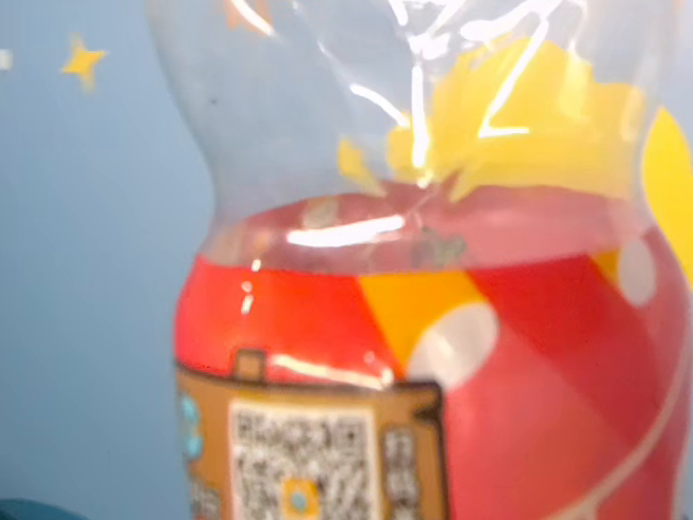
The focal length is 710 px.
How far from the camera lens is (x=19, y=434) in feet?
2.77

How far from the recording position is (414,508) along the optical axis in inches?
2.34

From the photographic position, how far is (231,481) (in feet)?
0.21

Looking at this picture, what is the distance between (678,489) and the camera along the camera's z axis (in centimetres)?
7.0

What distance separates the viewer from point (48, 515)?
33.32 inches
